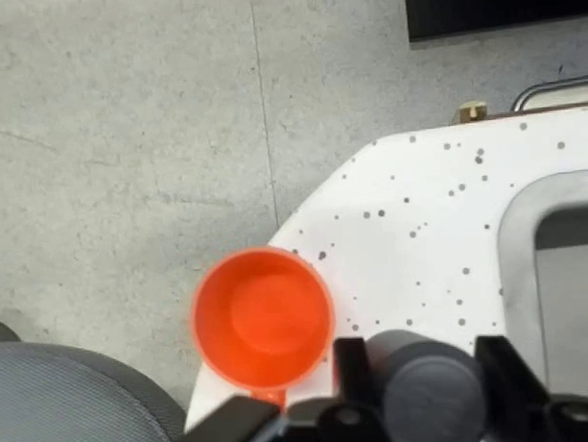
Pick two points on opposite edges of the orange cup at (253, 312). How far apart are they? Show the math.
Actual span ≈ 5.9 cm
Opposite edges: (205, 277), (320, 361)
Span in the image = √((320 - 205)² + (361 - 277)²) = 142 px
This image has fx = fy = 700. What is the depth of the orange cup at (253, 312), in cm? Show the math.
Distance from the camera = focal length · actual span / span in the image = 700 · 5.9 / 142 = 29.1 cm
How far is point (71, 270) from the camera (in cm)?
87.8
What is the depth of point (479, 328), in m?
0.299
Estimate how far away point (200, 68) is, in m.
0.830
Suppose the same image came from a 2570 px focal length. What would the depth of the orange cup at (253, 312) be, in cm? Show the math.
Distance from the camera = focal length · actual span / span in the image = 2570 · 5.9 / 142 = 106.8 cm
